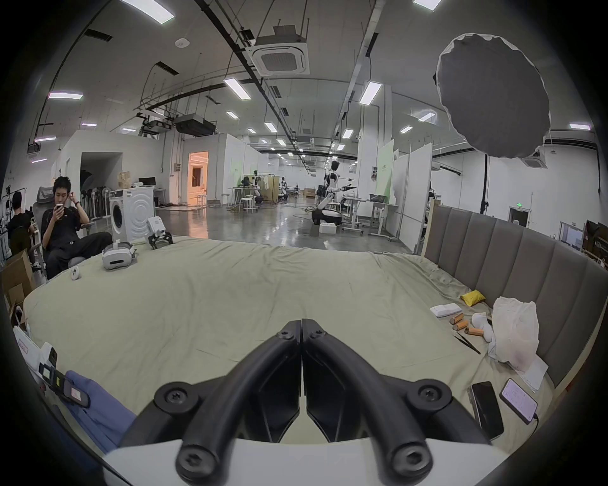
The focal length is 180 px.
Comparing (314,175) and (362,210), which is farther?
(314,175)

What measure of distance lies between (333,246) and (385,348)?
249.0cm

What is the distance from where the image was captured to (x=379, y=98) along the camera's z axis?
4.489 metres

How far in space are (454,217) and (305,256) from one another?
82.6 cm

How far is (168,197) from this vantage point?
18.668 ft

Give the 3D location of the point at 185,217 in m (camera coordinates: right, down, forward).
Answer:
(-3.344, -0.731, 4.323)

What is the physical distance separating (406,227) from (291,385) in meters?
3.434

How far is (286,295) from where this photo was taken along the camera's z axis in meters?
0.559

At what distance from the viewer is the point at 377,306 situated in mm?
522

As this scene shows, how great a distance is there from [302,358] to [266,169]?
7.667m

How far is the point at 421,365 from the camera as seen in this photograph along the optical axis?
11.41 inches

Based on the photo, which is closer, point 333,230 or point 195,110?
point 333,230

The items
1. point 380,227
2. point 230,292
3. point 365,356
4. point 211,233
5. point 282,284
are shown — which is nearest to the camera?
point 365,356

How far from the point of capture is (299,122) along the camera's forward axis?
6681 mm

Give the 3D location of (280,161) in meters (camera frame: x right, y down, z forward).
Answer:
(-0.982, -3.356, 6.843)

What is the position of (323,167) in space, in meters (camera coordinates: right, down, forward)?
(0.752, -3.052, 6.796)

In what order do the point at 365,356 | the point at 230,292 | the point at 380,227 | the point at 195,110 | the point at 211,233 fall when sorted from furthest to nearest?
the point at 195,110 > the point at 380,227 > the point at 211,233 > the point at 230,292 > the point at 365,356

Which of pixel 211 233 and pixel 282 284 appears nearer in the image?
pixel 282 284

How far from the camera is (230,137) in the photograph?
5.960 metres

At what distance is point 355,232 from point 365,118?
420.6 centimetres

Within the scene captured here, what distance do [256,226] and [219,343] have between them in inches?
145.32

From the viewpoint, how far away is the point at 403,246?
2978 mm

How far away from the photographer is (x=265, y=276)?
66.3cm
